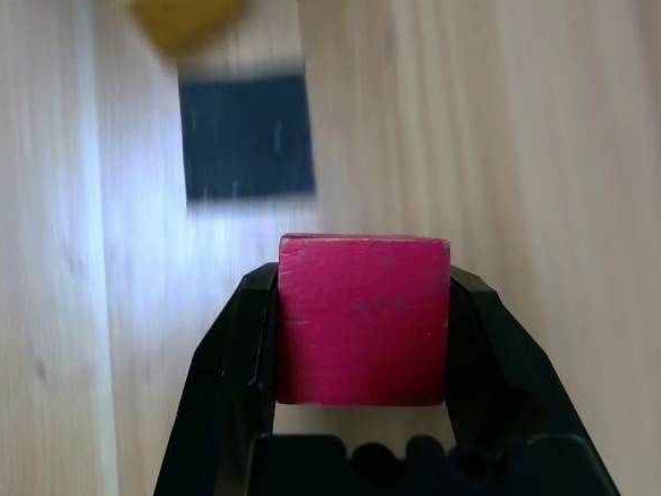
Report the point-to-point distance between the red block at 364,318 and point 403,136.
0.090m

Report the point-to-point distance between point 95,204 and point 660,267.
0.215m

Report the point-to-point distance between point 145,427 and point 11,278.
0.073m

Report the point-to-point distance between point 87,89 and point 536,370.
0.174m

